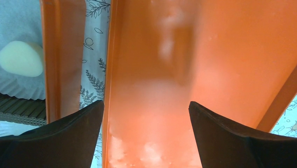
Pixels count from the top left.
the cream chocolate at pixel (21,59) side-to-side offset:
Left: 11 cm
